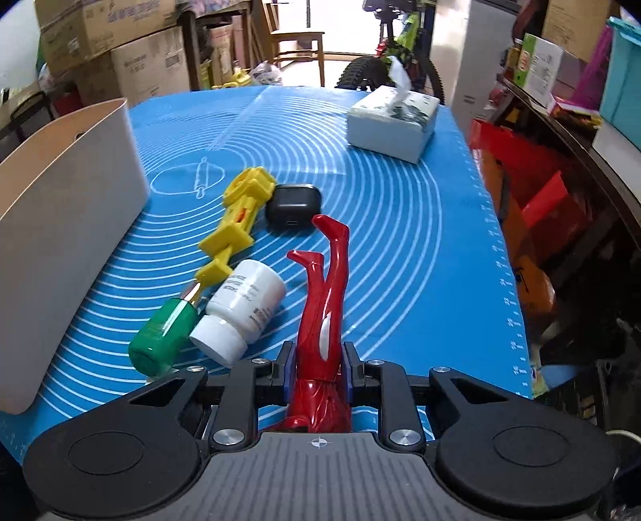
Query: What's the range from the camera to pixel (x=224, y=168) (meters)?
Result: 0.307 meters
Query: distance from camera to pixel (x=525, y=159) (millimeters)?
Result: 698 millimeters
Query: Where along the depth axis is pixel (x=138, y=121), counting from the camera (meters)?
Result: 0.441 meters
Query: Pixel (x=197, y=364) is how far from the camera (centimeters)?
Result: 17.5 centimeters
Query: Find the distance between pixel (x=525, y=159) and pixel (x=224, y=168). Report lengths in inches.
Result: 34.0 inches
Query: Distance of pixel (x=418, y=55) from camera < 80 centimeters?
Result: no
